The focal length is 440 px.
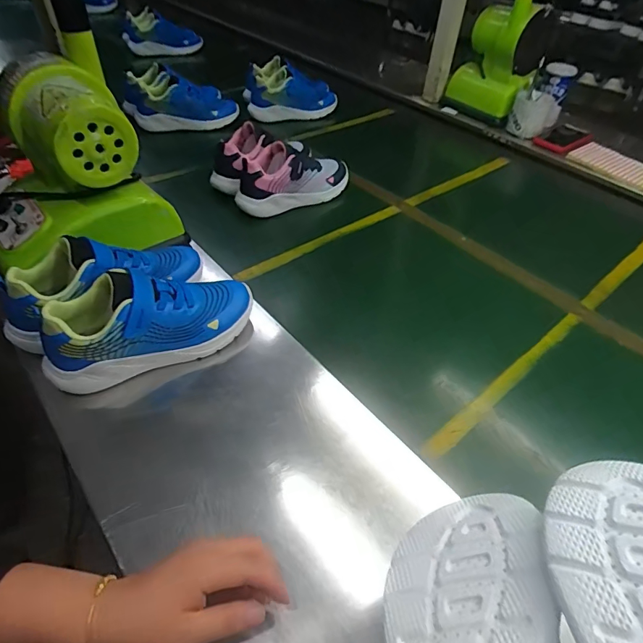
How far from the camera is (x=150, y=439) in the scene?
965 mm

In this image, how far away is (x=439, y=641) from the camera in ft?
0.710

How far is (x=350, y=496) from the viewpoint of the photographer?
0.964 meters

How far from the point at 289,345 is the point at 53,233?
1.785ft

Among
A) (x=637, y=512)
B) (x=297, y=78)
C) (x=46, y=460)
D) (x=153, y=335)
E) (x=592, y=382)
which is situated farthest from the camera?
(x=297, y=78)

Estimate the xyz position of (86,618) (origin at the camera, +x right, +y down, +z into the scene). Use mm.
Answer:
(-155, 195, 288)

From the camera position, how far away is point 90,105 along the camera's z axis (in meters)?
0.485

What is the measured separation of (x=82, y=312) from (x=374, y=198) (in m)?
0.595

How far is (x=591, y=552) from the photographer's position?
0.209m

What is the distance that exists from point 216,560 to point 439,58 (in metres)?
1.164

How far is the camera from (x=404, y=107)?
1.084 metres

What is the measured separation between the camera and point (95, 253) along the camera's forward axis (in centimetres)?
49.4

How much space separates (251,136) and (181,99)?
10.91 inches

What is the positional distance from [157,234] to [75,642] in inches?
18.18

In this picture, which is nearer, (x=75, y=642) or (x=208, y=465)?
(x=75, y=642)

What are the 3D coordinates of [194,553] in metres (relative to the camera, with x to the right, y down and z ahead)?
(-0.090, 0.164, 0.309)

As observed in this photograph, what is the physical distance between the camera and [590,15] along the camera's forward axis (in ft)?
4.722

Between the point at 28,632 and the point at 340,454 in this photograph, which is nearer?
the point at 28,632

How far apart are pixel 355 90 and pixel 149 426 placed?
37.05 inches

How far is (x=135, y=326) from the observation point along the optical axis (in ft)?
1.464

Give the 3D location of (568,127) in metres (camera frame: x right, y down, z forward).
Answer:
(0.912, -0.717, 1.616)

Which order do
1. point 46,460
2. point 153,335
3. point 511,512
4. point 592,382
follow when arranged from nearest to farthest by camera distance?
1. point 511,512
2. point 153,335
3. point 592,382
4. point 46,460

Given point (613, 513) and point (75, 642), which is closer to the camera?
point (613, 513)
